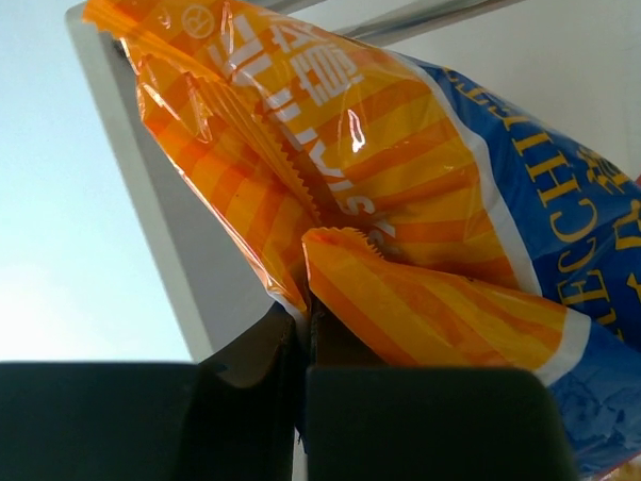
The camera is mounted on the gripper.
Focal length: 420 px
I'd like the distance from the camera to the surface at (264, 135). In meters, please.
Roughly 0.102m.
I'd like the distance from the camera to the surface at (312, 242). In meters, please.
Roughly 0.095m.
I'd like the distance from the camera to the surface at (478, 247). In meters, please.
Roughly 0.102m.
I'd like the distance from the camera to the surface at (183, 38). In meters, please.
Roughly 0.097m.
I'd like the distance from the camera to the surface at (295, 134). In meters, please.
Roughly 0.100m.
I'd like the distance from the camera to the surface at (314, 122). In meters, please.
Roughly 0.099m.
